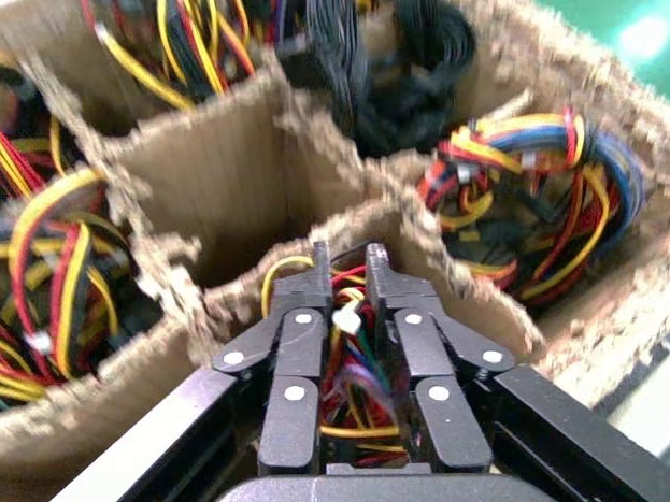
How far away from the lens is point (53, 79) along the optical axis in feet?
0.69

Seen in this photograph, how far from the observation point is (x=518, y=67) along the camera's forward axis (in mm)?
226

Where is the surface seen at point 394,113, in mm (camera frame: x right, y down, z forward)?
(31, -72, 249)

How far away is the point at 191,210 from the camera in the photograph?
24.0 centimetres

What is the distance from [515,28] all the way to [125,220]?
19.7 cm

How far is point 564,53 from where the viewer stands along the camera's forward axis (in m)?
0.21

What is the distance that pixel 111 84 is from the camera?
24.3 centimetres

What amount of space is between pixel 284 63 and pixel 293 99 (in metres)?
0.02

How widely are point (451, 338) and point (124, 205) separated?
14.5 cm

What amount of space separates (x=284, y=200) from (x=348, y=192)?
2.97 inches

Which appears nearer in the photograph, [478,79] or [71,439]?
[71,439]

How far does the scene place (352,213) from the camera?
188 mm

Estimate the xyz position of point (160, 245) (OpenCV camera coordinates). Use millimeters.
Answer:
(-70, -2, 186)

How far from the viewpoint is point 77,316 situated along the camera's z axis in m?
0.16

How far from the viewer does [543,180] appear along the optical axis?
225mm

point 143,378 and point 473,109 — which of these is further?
point 473,109

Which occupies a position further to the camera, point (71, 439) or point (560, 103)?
point (560, 103)

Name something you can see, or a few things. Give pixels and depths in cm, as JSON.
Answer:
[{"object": "frayed cardboard walls", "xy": [182, 272], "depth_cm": 17.7}]
